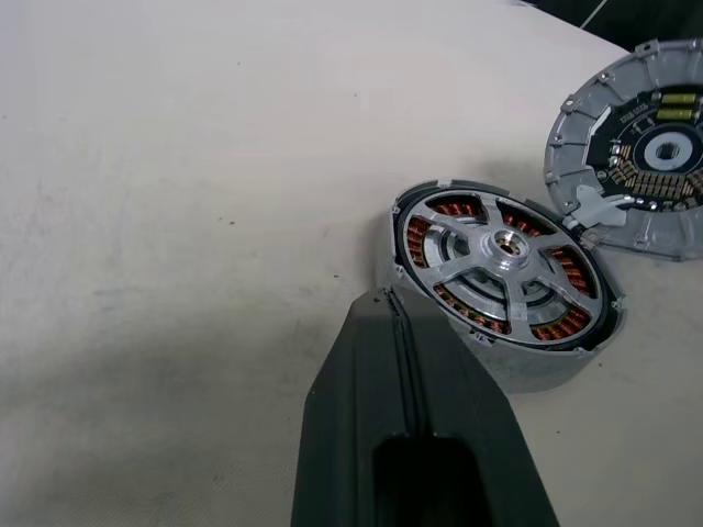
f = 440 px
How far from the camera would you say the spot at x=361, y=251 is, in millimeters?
The camera is 191 mm from the spot at x=361, y=251.
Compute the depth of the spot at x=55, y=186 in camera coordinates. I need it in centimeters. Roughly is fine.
About 18 cm from the camera.
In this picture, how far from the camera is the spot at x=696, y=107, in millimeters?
I'd say 168 mm.
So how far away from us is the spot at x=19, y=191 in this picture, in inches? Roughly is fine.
The spot at x=19, y=191 sits about 7 in away.
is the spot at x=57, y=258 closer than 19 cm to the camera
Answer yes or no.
Yes.
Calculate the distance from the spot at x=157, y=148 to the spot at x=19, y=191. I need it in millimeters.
Approximately 63 mm.
